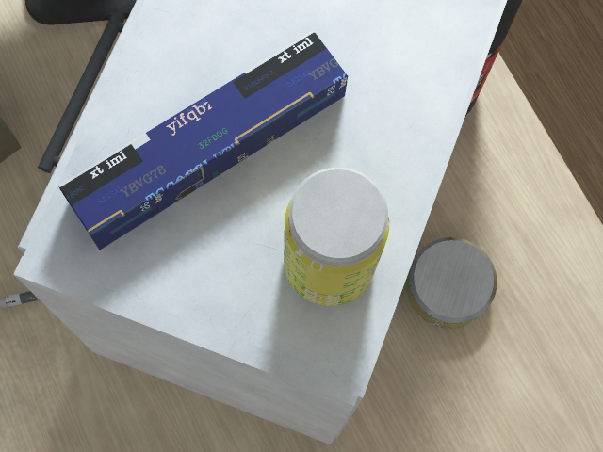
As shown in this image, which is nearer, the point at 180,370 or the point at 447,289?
the point at 180,370

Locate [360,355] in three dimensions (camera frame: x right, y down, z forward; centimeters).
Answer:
(3.9, 8.6, 68.4)

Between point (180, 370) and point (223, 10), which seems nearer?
point (223, 10)

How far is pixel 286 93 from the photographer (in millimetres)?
699

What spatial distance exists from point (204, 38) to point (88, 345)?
0.34 metres

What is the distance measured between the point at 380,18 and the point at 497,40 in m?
0.19

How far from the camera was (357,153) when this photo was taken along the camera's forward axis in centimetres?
72.5

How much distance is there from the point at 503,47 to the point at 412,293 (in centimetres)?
104.4

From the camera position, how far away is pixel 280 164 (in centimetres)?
72.2

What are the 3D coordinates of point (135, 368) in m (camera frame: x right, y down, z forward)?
(-0.160, 0.138, 0.992)

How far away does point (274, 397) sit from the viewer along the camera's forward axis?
795 mm

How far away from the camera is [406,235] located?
0.71 metres

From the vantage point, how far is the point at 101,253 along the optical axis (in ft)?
2.30

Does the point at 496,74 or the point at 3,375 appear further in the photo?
the point at 496,74

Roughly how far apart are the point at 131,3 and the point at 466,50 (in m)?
0.47

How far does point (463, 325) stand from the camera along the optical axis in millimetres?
998

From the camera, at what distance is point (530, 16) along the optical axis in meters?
1.75
